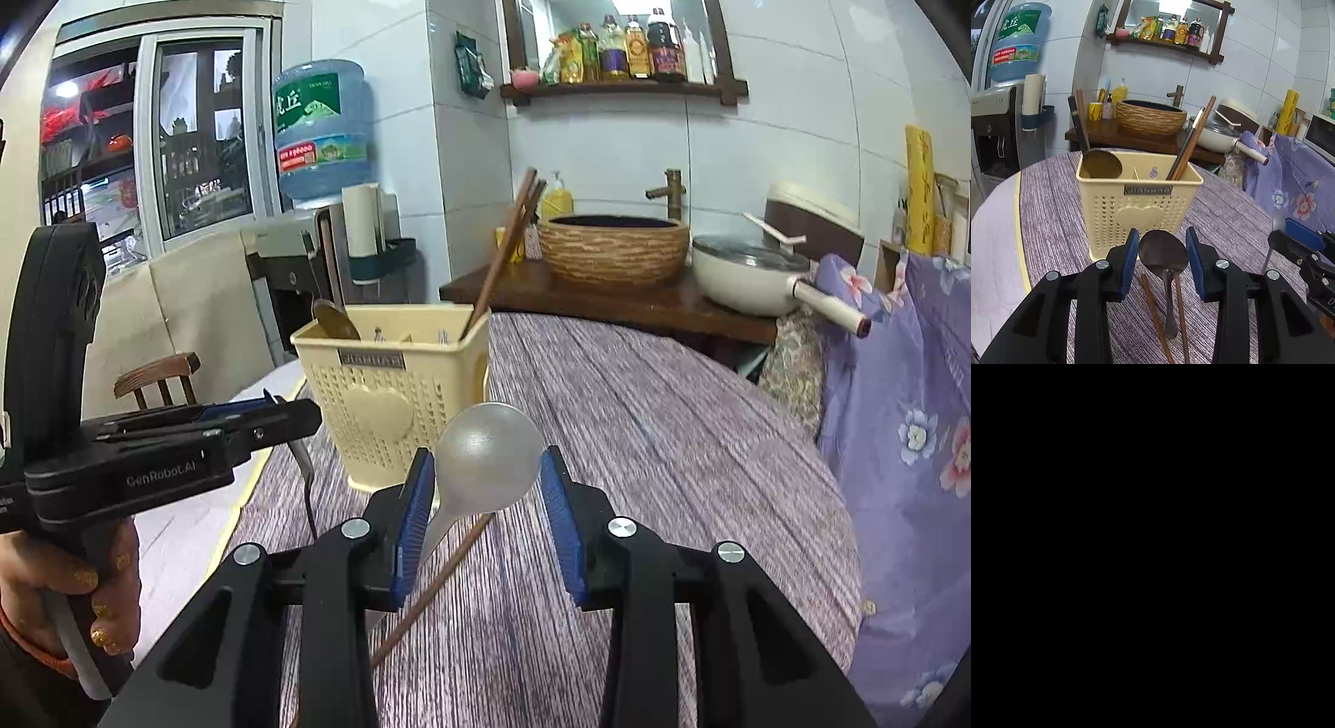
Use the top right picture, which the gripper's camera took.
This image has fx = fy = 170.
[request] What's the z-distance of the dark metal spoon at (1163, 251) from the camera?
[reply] 0.113 m
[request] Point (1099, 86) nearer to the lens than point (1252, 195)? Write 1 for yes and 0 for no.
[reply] 0
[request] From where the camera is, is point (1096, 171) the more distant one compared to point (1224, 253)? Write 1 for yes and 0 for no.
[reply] 0
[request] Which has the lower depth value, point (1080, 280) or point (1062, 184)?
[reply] Point (1080, 280)
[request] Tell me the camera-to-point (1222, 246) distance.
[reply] 0.305 m
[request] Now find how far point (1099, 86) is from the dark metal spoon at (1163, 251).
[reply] 1.177 m
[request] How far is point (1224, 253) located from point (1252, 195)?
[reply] 0.572 m
